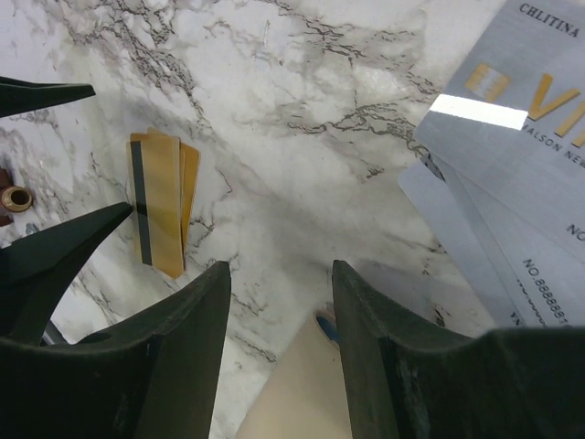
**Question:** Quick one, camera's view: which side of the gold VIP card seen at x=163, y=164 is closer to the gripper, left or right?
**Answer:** Right

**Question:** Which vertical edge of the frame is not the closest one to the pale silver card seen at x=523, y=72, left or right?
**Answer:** Left

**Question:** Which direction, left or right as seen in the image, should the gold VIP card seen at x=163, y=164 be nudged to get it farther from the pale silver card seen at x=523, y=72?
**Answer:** Left

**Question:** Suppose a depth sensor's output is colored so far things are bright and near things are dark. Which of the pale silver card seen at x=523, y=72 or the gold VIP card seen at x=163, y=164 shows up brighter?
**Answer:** The gold VIP card

